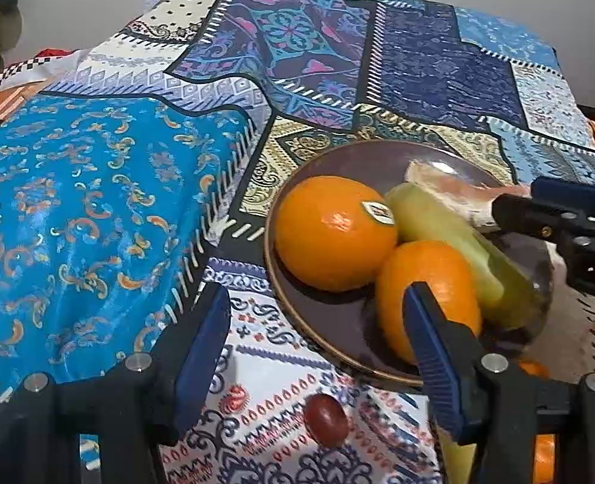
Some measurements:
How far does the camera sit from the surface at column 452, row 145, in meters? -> 0.335m
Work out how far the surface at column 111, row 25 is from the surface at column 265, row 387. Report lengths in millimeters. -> 1362mm
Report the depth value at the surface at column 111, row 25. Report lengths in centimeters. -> 103.8cm
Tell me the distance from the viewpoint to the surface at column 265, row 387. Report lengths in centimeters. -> 17.8cm
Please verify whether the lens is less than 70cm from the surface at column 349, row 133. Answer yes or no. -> yes
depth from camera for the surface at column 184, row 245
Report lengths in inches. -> 7.9in
